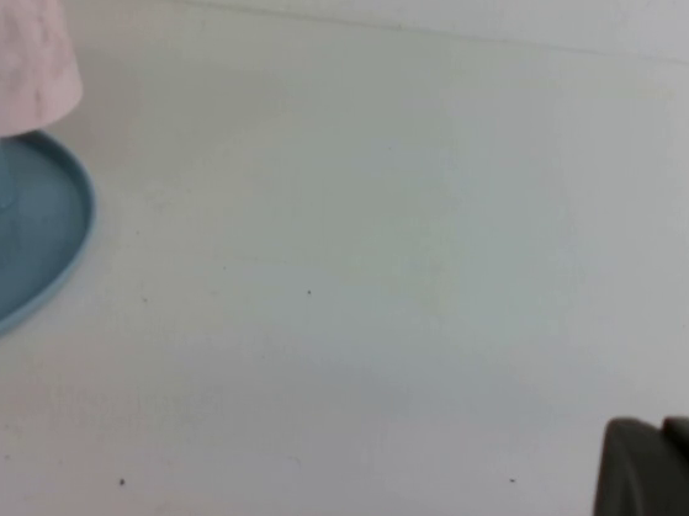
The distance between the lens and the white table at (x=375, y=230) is 38.8 centimetres.
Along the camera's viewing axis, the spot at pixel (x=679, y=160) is 48.2 centimetres out.
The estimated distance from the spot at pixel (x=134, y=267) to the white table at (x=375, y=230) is 12.1 centimetres.
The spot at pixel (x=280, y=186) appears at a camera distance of 40.6 centimetres.
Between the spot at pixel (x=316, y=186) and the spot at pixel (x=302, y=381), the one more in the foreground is the spot at pixel (x=302, y=381).
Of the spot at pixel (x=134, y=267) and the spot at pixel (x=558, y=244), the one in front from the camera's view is the spot at pixel (x=134, y=267).
